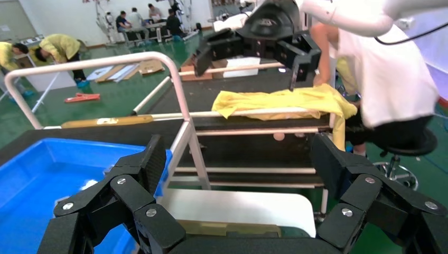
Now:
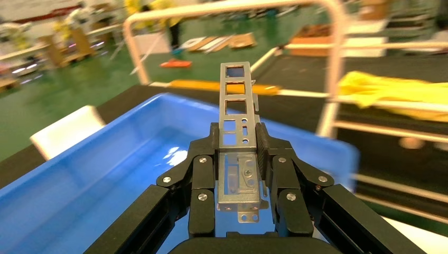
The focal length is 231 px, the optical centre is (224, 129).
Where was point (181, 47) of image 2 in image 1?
[88, 78]
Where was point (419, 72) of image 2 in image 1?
[270, 85]
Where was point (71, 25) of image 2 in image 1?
out of view
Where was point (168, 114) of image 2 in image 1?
[53, 153]
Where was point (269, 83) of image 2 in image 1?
[164, 108]
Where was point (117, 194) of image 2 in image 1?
[9, 222]
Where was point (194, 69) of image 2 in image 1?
[104, 100]
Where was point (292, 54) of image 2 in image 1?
[183, 80]
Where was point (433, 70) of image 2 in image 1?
[278, 82]
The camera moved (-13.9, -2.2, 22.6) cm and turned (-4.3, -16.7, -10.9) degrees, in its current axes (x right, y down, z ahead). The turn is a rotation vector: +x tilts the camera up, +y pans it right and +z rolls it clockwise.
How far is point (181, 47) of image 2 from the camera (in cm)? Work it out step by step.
In image 1: (88, 78)
Lens distortion: small
Without the rotation = (88, 78) rotated by (4.3, 16.7, 10.9) degrees = (177, 49)
Shift in x = 177 − 181 = -4 px, too small to triangulate
Depth by eye ≈ 423.5 cm
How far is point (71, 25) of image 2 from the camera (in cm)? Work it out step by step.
In image 1: out of view, so can't triangulate
Depth by eye ≈ 428.0 cm
